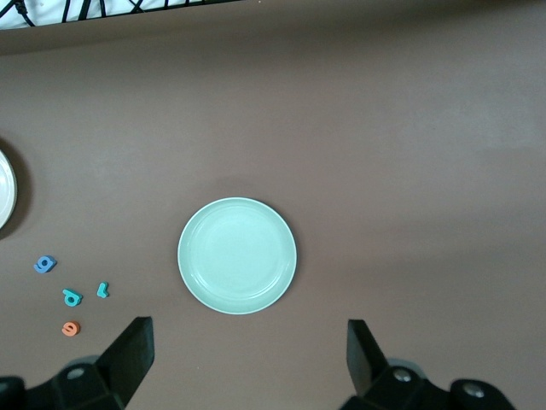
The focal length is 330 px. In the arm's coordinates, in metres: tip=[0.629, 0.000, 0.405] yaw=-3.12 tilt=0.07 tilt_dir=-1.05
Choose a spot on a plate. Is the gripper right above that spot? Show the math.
Plate: at (237, 243)
Spot straight below the gripper: (275, 229)
Gap right in the picture ≈ -0.065 m
Gap up in the picture ≈ -0.025 m
Picture right, in the arm's axes = (cos(yaw), sin(yaw)) = (cos(-3.12), sin(-3.12)) = (-1.000, -0.022)
Picture up, in the arm's axes = (-sin(yaw), cos(yaw)) = (0.022, -1.000)
Move = gap right × picture right + gap up × picture up = -0.065 × (-1.000, -0.022) + (-0.025) × (0.022, -1.000) = (0.064, 0.026) m
Target = tip + move = (0.629, 0.000) + (0.064, 0.026) = (0.693, 0.026) m
Distance to move = √(0.064² + 0.026²) = 0.069 m
Lined up (within 0.02 m)? 0.069 ≥ 0.02, so no
